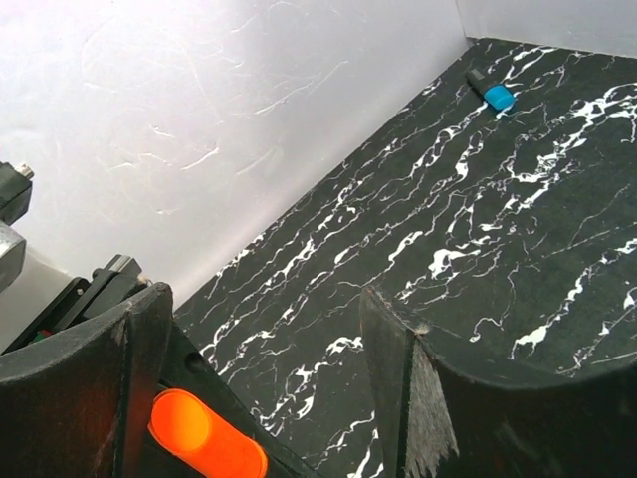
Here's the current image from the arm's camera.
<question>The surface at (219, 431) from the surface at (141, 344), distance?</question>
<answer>0.040 m.</answer>
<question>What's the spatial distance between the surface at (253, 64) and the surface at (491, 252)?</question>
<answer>0.383 m.</answer>
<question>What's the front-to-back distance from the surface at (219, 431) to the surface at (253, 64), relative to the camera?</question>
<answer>0.445 m.</answer>
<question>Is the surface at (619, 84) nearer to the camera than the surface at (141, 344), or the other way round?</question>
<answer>The surface at (141, 344).</answer>
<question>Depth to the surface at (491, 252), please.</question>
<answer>0.473 m.</answer>
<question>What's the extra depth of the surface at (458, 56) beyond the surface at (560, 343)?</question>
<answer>0.347 m.</answer>
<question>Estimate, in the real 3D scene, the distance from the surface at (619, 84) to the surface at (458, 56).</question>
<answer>0.266 m.</answer>
